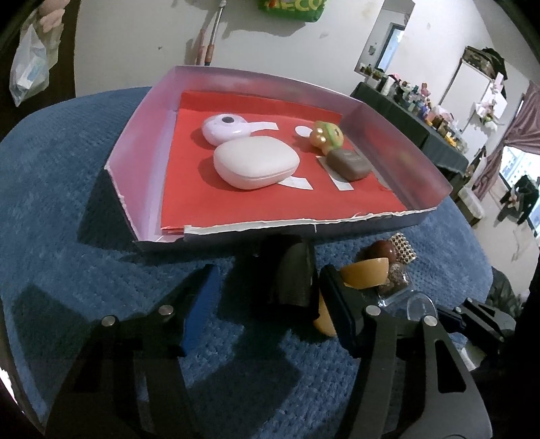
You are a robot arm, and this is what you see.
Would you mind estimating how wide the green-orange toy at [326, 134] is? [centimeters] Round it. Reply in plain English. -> About 4 cm, judging by the image.
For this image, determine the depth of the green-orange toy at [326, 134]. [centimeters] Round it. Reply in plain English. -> 24 cm, roughly.
